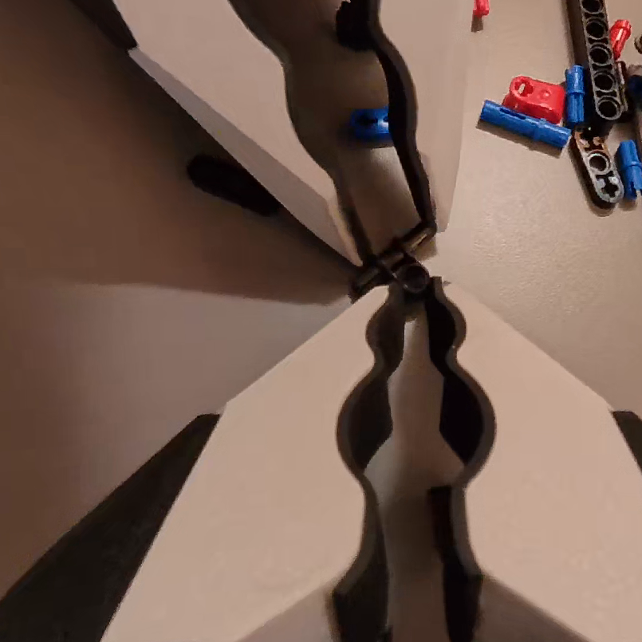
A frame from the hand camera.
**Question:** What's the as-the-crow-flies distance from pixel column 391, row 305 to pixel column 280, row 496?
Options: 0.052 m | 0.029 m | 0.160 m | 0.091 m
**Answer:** 0.052 m

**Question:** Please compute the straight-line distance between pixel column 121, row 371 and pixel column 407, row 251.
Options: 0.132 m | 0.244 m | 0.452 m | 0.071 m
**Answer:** 0.071 m

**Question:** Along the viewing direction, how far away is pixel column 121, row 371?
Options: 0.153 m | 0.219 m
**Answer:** 0.153 m

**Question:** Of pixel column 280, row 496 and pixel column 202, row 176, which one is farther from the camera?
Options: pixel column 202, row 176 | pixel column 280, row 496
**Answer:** pixel column 202, row 176

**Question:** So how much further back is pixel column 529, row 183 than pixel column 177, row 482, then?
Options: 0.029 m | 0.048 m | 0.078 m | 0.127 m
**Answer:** 0.078 m

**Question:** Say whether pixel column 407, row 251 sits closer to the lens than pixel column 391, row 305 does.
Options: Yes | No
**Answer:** No

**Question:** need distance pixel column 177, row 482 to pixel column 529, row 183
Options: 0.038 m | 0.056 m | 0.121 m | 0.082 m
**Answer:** 0.121 m

